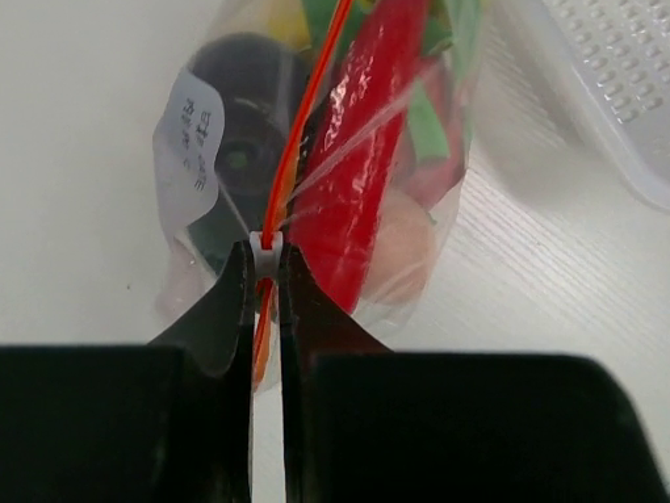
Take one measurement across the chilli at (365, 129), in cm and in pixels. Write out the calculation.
Actual size ≈ 2.6 cm
Opposite edges: (325, 120), (398, 138)
Size in pixels = sqrt((398 - 325)^2 + (138 - 120)^2) = 75 px
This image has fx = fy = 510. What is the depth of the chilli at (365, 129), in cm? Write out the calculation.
Distance from the camera = focal length * actual size / size in pixels = 510 * 2.6 / 75 = 17.7 cm
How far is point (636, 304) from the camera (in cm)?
31.6
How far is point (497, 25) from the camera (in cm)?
33.3
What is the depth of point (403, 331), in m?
0.334
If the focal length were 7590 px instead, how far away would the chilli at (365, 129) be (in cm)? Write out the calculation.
Distance from the camera = focal length * actual size / size in pixels = 7590 * 2.6 / 75 = 263.1 cm
